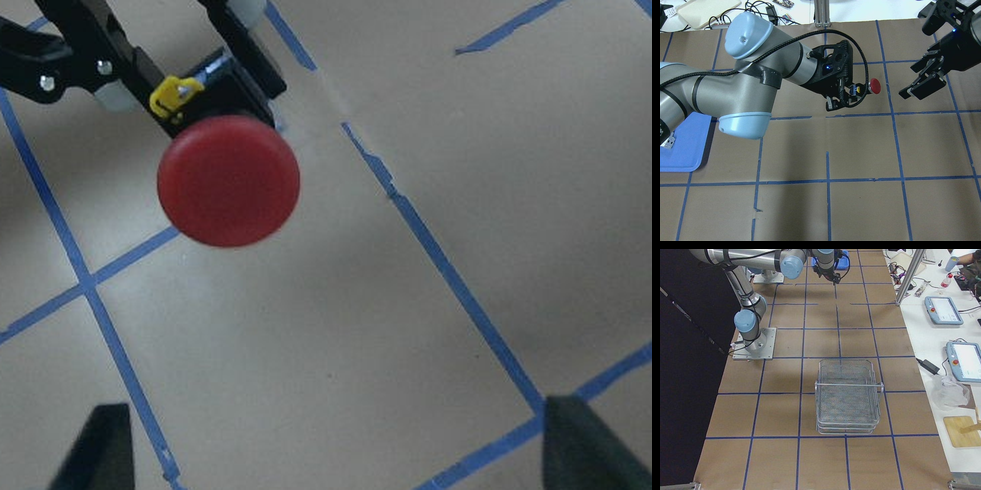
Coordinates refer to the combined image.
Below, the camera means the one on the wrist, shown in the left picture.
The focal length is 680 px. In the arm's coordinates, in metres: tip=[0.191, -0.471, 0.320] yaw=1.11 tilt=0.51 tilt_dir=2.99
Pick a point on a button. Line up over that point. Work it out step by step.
Button: pixel (227, 181)
Where the gripper would land: (386, 428)
Gap right in the image ≈ -0.040 m
Gap up in the image ≈ 0.080 m
Image right, in the arm's axes = (cos(yaw), sin(yaw)) = (cos(1.11), sin(1.11)) = (0.445, 0.896)
Image up, in the arm's axes = (-sin(yaw), cos(yaw)) = (-0.896, 0.445)
Move = gap right × image right + gap up × image up = -0.040 × (0.445, 0.896) + 0.080 × (-0.896, 0.445) = (-0.089, 0.000) m
Target = tip + move = (0.191, -0.471) + (-0.089, 0.000) = (0.102, -0.471) m
Distance to move = √((-0.089)² + 0.000²) = 0.089 m
Lined up before the move (within 0.02 m)? 0.089 ≥ 0.02, so no
